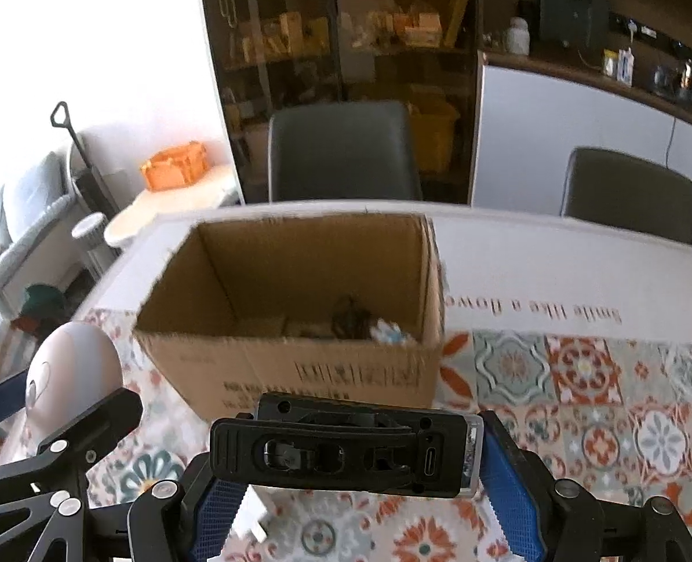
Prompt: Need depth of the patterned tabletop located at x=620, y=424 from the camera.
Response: Approx. 28.1 centimetres.

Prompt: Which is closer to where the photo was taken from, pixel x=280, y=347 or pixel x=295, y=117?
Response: Pixel x=280, y=347.

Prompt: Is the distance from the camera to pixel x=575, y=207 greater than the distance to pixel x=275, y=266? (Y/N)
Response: Y.

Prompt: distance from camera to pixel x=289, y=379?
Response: Approx. 24.9 centimetres.

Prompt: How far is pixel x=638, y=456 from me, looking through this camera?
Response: Approx. 24.7 centimetres.

